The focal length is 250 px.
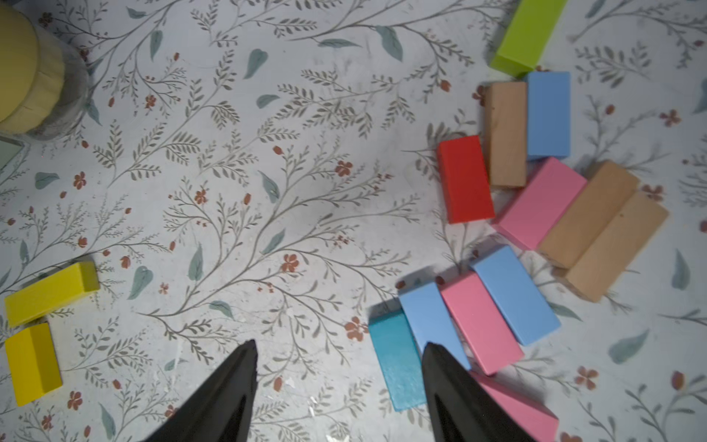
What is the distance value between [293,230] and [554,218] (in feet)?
0.654

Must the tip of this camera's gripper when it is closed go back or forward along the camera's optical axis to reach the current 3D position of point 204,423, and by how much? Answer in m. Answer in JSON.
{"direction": "back", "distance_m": 0.034}

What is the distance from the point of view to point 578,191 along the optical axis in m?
0.174

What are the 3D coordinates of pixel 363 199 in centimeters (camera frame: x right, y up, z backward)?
(1.7, 1.3, -21.2)

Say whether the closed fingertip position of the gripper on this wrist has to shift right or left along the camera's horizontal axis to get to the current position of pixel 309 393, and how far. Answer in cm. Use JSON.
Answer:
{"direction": "left", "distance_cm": 2.8}

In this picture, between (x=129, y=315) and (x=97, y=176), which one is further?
(x=97, y=176)

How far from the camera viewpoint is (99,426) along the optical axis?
22.9 centimetres

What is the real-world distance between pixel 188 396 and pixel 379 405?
16.7cm

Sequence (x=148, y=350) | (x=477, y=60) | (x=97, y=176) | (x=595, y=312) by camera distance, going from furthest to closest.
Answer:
(x=97, y=176) → (x=148, y=350) → (x=477, y=60) → (x=595, y=312)

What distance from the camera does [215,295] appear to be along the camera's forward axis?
224 mm

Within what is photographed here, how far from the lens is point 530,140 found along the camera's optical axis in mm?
182

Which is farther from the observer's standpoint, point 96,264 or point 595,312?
point 96,264

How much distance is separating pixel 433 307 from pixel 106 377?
0.997 ft

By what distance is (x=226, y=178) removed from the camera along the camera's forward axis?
23.4 centimetres

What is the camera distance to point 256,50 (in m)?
0.242

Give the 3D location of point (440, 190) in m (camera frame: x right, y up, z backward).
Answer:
(0.080, 0.020, -0.203)

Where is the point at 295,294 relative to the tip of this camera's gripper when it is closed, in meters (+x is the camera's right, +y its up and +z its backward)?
(-0.042, -0.012, -0.119)

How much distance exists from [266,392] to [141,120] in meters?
0.275

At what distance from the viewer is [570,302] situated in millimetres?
182

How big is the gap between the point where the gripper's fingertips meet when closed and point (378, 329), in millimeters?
101

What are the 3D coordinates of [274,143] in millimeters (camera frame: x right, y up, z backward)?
(-63, 63, -230)

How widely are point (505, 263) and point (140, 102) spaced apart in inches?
14.38

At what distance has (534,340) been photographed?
0.171 meters

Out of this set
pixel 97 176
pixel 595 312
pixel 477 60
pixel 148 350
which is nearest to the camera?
pixel 595 312

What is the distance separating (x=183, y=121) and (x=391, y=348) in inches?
10.75

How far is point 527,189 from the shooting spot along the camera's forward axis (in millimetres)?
179

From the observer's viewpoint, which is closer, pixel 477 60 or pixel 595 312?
pixel 595 312
